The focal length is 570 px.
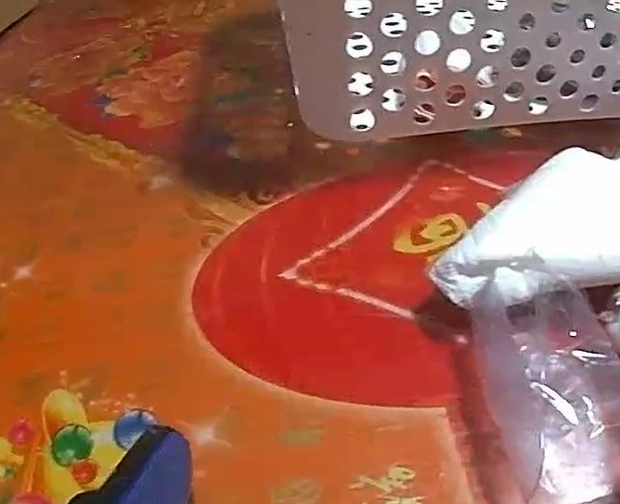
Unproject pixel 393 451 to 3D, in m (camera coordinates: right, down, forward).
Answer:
(0.019, 0.048, 0.131)

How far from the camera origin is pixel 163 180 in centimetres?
23.1

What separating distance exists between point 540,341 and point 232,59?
10.02 inches

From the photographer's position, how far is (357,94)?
198 mm

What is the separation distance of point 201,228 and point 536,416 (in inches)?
5.27

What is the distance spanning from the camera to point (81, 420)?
148 millimetres

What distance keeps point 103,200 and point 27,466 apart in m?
0.119

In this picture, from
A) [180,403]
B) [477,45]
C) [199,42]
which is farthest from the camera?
[199,42]

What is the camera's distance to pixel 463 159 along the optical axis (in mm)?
218

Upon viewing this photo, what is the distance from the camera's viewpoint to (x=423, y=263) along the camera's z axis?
178 millimetres

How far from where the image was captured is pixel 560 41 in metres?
0.180

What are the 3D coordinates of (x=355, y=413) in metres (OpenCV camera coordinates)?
(0.011, 0.041, 0.141)

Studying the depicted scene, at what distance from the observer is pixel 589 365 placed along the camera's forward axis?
11.8cm

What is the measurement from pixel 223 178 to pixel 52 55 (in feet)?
0.842

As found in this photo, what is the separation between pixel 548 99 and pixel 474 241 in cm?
9.4

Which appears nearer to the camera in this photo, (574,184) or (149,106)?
(574,184)

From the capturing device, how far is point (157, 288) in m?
0.184

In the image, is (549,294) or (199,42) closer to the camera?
(549,294)

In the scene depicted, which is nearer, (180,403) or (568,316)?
(568,316)

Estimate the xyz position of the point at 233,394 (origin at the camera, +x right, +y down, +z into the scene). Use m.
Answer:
(-0.021, 0.038, 0.150)

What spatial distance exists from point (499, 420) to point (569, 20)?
14.0cm

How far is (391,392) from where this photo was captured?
14.4 centimetres

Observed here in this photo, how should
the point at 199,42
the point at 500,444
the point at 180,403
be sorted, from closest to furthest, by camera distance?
1. the point at 500,444
2. the point at 180,403
3. the point at 199,42
